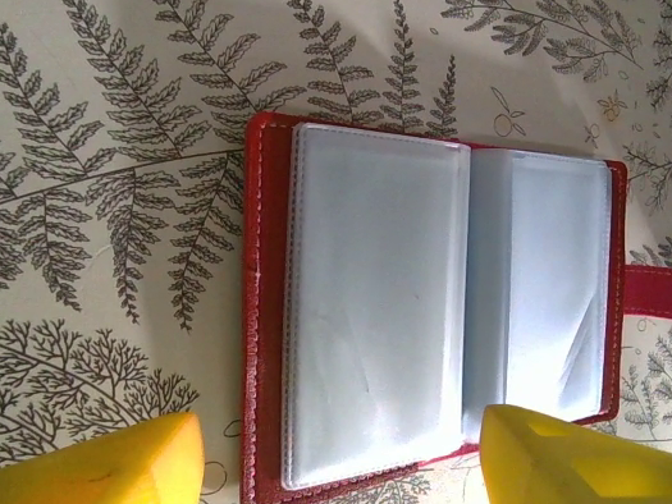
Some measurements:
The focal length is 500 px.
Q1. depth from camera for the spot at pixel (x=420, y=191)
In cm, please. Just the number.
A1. 14.2

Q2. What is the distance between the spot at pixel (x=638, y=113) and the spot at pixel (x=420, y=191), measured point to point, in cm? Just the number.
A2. 13.3

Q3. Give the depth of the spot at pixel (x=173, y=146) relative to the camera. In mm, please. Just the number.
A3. 120

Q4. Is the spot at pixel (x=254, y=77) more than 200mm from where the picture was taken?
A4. no

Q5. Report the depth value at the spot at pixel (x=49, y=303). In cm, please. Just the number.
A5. 10.8

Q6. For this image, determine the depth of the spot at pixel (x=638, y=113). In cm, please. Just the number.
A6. 21.3

